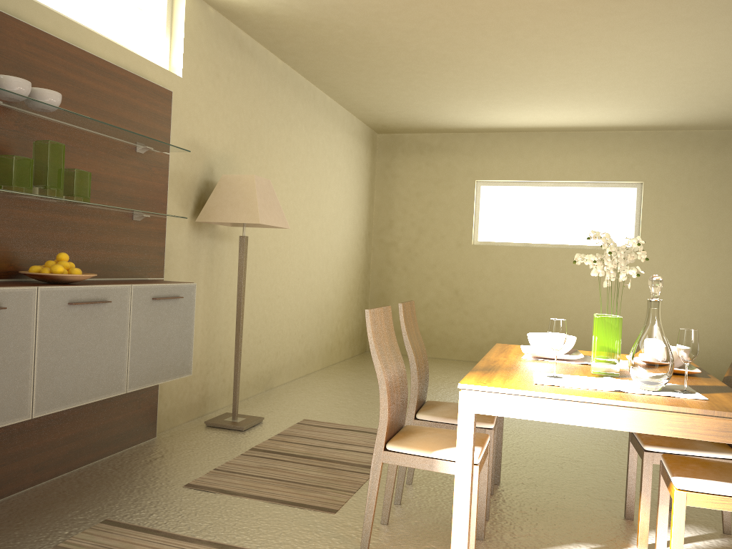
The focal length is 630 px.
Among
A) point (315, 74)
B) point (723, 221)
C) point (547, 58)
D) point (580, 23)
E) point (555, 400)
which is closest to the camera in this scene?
point (555, 400)

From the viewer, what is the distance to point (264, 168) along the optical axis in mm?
5503

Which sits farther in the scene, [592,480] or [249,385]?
[249,385]

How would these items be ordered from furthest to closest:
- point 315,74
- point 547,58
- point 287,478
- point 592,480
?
point 315,74
point 547,58
point 592,480
point 287,478

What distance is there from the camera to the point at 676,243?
24.9 ft

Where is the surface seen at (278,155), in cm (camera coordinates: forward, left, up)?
(575, 79, 108)

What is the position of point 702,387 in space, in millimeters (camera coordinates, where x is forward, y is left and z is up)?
(2482, -1317, -444)

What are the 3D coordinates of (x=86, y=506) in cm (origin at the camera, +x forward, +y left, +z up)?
(298, 131, -109)

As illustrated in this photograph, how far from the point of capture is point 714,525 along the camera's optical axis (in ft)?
10.3

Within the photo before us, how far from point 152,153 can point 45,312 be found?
1.51 metres

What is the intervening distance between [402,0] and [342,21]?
23.3 inches

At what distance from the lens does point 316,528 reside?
286 cm

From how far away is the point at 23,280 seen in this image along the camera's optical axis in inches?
120

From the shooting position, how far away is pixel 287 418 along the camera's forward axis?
482 centimetres

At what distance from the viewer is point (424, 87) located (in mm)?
6326

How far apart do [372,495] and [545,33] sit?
369 cm

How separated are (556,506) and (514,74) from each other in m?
3.92

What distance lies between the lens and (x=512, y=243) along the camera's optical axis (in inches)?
324

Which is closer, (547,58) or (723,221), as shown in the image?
(547,58)

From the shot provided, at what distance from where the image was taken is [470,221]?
27.2ft

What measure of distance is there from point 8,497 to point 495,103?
223 inches

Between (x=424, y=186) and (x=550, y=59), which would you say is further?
(x=424, y=186)

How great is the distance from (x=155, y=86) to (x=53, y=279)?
1.58 m
